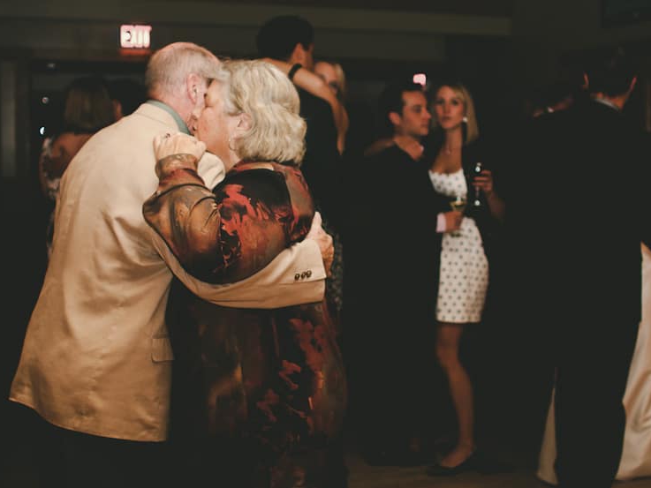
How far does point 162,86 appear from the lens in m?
2.02

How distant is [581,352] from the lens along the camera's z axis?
290cm

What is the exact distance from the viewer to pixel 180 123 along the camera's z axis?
2.01 m

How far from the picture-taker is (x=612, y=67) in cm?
291

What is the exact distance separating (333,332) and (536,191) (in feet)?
4.54

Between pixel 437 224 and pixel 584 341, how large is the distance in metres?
1.03

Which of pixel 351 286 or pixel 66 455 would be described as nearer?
pixel 66 455

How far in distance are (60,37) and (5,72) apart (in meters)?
0.69

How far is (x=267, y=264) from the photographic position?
1734 millimetres

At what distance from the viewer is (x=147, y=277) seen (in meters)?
1.91

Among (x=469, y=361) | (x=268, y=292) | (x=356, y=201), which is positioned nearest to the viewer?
(x=268, y=292)

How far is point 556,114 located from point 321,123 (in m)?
0.85

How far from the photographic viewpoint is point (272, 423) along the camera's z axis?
70.6 inches

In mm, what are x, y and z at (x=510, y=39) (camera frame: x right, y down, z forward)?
(2040, -2265, 9288)

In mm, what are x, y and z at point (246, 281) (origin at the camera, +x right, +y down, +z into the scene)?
(-162, 78, 1721)

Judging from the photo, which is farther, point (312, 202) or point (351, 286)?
point (351, 286)

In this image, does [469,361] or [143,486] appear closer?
[143,486]

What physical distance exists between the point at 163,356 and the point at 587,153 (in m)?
1.69

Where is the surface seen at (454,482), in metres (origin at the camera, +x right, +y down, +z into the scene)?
(0.57, 1.06, 3.73)

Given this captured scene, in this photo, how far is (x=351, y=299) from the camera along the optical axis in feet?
13.8

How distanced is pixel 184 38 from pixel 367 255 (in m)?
5.47

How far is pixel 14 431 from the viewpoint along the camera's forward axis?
4.35 m

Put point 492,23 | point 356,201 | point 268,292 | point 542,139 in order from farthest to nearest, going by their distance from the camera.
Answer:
point 492,23
point 356,201
point 542,139
point 268,292
